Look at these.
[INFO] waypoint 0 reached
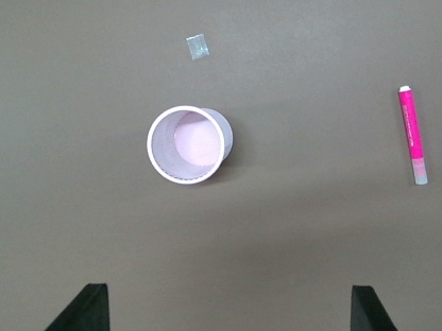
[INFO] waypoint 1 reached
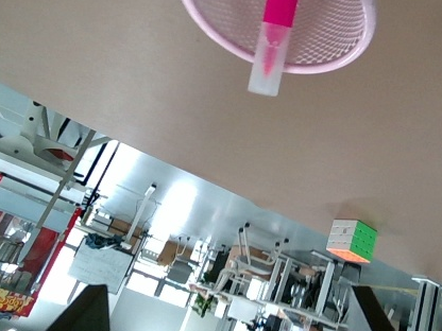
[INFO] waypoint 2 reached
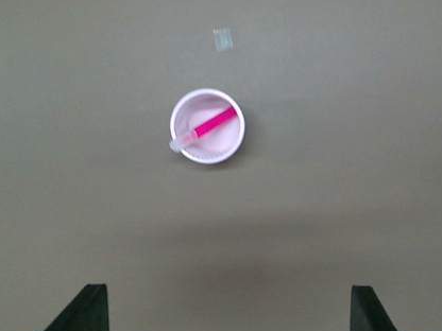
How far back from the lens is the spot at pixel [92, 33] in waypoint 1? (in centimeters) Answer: 45 cm
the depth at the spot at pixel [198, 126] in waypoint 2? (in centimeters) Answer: 56 cm
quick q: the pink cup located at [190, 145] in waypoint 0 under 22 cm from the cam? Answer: no
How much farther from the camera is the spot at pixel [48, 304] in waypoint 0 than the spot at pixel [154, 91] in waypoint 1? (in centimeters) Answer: 10 cm
